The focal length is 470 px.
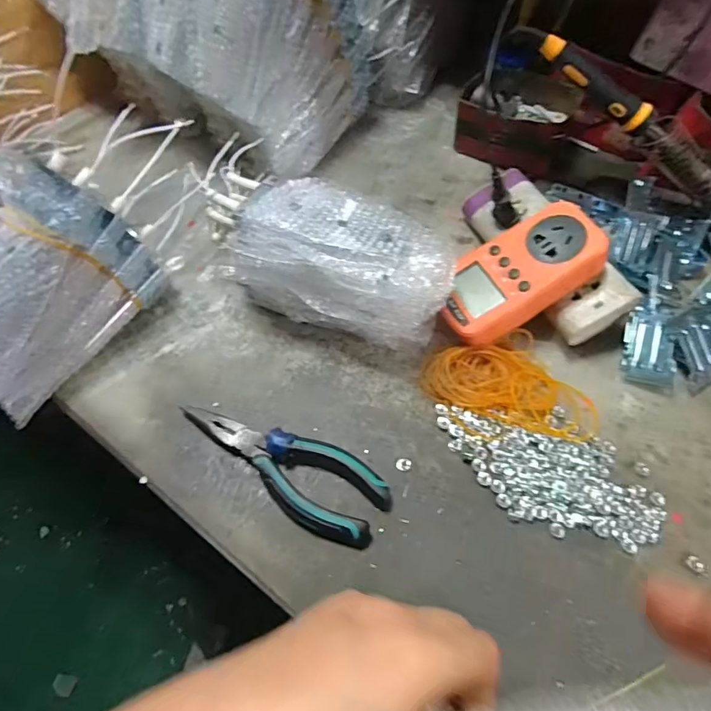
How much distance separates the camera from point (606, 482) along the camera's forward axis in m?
0.33

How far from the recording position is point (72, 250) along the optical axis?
31.7 centimetres

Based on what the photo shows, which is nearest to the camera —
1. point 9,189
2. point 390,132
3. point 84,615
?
point 9,189

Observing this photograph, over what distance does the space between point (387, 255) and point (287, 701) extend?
25.3cm

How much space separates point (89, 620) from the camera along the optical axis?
100.5 cm

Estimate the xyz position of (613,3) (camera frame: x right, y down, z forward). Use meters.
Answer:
(0.257, -0.350, 0.469)

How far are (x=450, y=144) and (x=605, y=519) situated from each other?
405 millimetres

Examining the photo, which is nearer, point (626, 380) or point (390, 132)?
point (626, 380)

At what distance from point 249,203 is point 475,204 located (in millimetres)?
213

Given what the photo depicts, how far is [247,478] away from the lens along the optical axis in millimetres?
336

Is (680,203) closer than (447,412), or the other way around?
(447,412)

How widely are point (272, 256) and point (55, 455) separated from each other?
3.601 feet

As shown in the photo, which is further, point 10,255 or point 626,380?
point 626,380

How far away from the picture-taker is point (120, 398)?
0.36m

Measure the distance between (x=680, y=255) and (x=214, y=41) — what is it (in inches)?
17.36

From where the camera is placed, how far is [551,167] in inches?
20.12

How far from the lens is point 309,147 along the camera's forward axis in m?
0.48

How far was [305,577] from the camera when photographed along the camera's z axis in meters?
0.30

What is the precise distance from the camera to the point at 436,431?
353 mm

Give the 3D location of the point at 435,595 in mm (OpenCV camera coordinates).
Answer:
(50, 150, 299)

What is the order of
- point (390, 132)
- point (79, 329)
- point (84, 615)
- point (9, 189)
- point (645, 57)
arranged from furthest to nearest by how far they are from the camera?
1. point (84, 615)
2. point (390, 132)
3. point (645, 57)
4. point (79, 329)
5. point (9, 189)

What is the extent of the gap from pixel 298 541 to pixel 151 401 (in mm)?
156

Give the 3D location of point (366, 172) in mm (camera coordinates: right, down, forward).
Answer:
(12, -196, 504)
